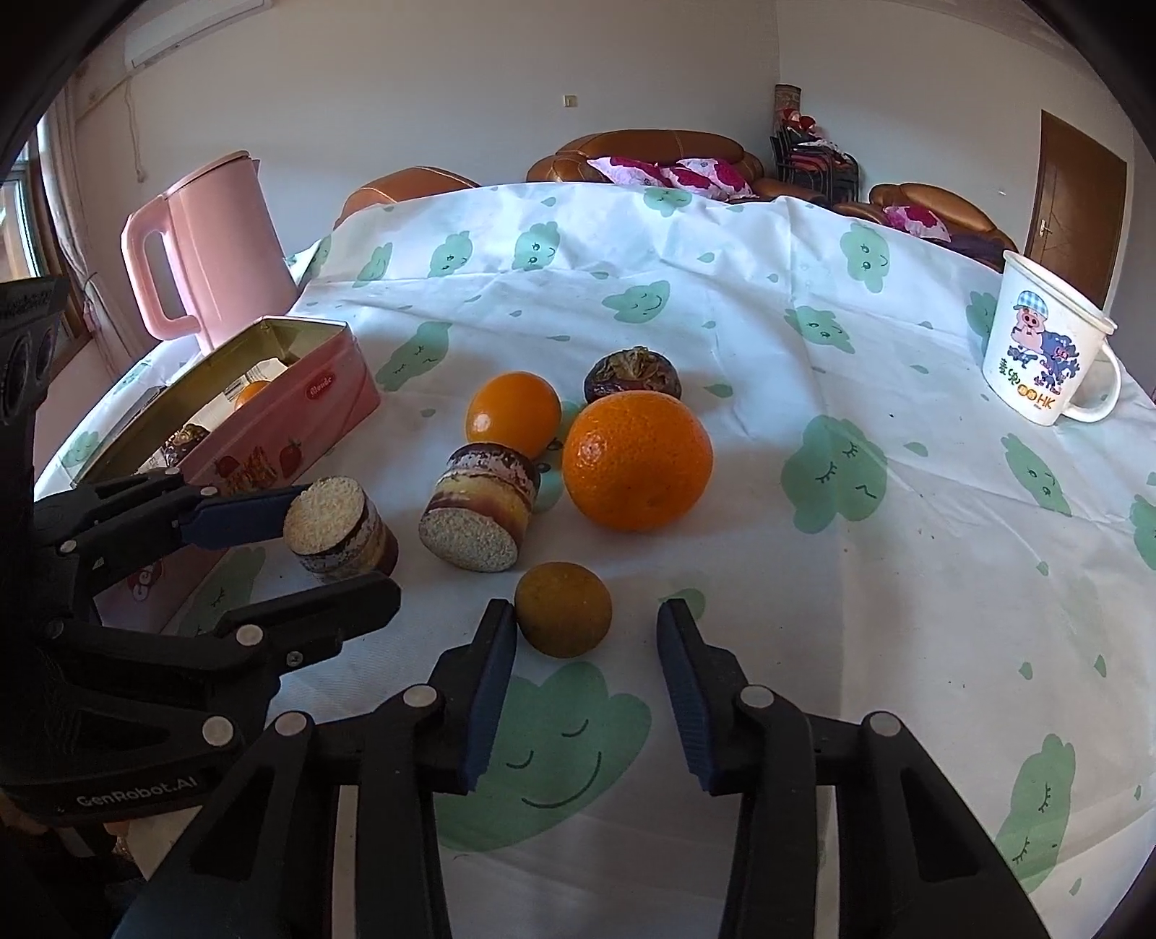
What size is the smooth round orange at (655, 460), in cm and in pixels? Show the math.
Real size ≈ 4.6 cm
Edge pixels: (562, 460), (712, 460)
Size in the image = 712 - 562 = 150 px
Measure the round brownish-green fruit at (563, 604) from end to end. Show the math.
Real size ≈ 2.6 cm
Edge pixels: (563, 562), (563, 658)
Size in the image = 658 - 562 = 96 px
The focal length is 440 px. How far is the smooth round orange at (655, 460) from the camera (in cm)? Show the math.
Depth = focal length * real size / size in the image = 440 * 4.6 / 150 = 13.5 cm
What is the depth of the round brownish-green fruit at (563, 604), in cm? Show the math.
Depth = focal length * real size / size in the image = 440 * 2.6 / 96 = 11.9 cm
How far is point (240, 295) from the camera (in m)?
0.33
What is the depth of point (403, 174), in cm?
110.1
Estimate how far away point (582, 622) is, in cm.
11.1
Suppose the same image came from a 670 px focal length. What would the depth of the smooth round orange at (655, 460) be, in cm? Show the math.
Depth = focal length * real size / size in the image = 670 * 4.6 / 150 = 20.5 cm
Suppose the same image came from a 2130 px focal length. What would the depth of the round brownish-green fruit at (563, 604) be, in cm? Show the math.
Depth = focal length * real size / size in the image = 2130 * 2.6 / 96 = 57.7 cm
